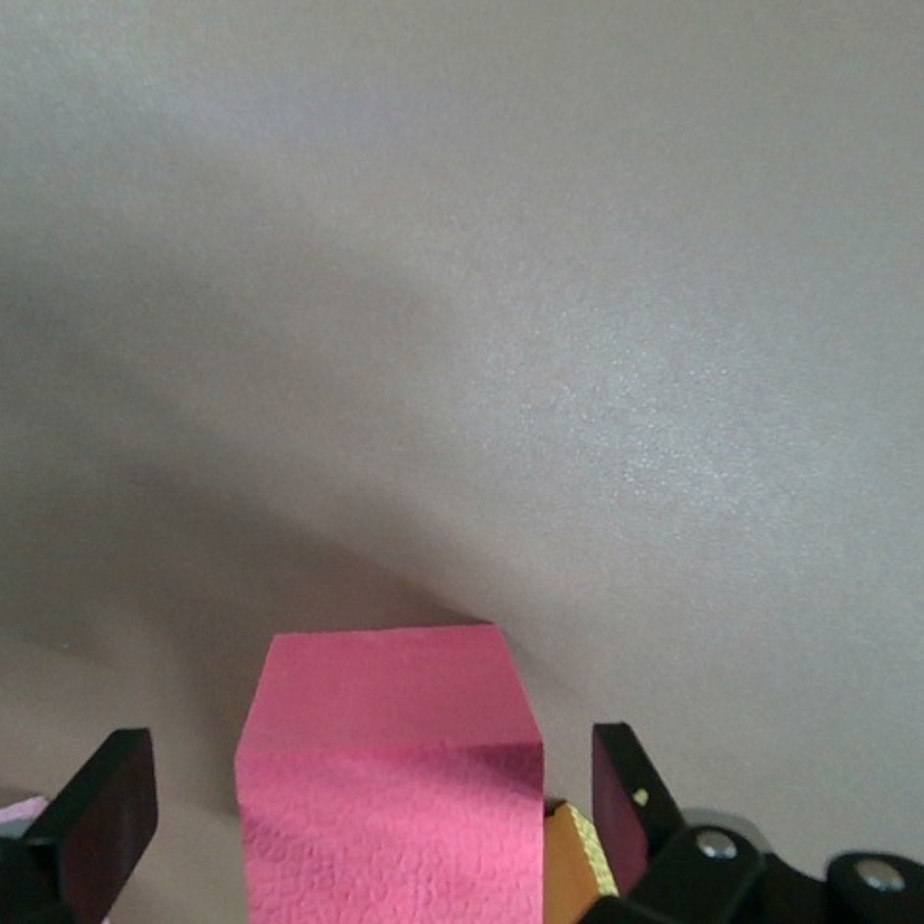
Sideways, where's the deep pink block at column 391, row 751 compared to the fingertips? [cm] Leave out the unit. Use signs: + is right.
0.4
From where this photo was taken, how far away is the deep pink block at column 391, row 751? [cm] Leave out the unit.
14.0
